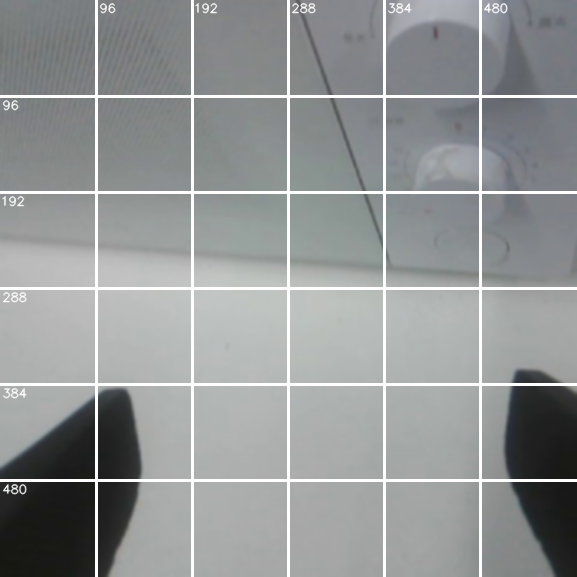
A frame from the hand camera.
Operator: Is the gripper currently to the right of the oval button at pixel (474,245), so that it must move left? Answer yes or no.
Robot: no
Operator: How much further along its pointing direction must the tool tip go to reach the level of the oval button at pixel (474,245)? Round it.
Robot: 0.17 meters
